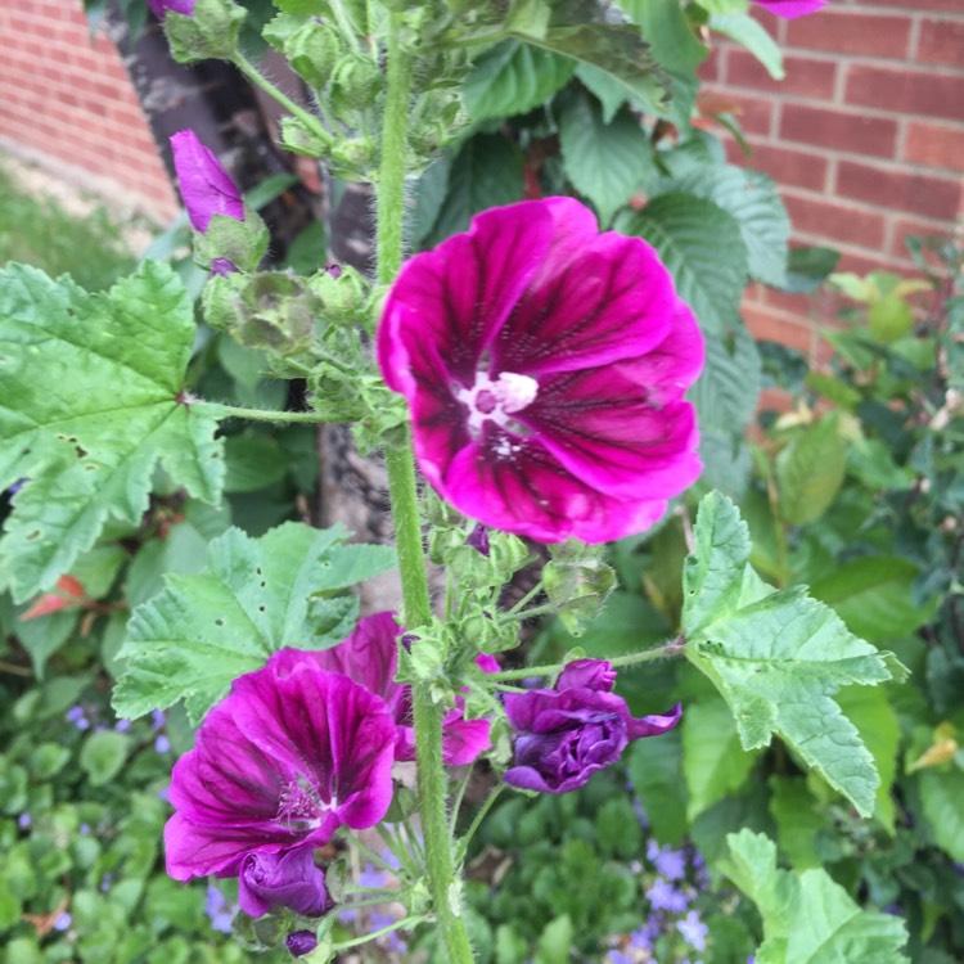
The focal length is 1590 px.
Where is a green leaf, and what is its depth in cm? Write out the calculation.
Pixel: (778, 657)
Opposite edges: (696, 526), (873, 806)
Apparent span = √((873 − 696)² + (806 − 526)²) = 331 px
Physical span ≈ 6.0 cm
Distance from the camera = focal length × physical span ÷ apparent span = 1590 × 6.0 ÷ 331 = 28.8 cm
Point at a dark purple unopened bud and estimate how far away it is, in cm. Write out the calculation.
Pixel: (573, 729)
Opposite edges: (505, 773), (678, 705)
Apparent span = √((678 − 505)² + (773 − 705)²) = 186 px
Physical span ≈ 3.3 cm
Distance from the camera = focal length × physical span ÷ apparent span = 1590 × 3.3 ÷ 186 = 28.2 cm
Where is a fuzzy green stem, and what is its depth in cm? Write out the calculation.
Pixel: (615, 662)
Opposite edges: (486, 678), (684, 647)
Apparent span = √((684 − 486)² + (678 − 647)²) = 200 px
Physical span ≈ 3.7 cm
Distance from the camera = focal length × physical span ÷ apparent span = 1590 × 3.7 ÷ 200 = 29.4 cm
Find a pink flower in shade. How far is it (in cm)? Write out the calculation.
Pixel: (545, 373)
Opposite edges: (465, 234), (635, 532)
Apparent span = √((635 − 465)² + (532 − 234)²) = 343 px
Physical span ≈ 5.5 cm
Distance from the camera = focal length × physical span ÷ apparent span = 1590 × 5.5 ÷ 343 = 25.5 cm
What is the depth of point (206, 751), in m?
0.288
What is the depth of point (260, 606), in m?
0.335
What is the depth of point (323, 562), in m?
0.339
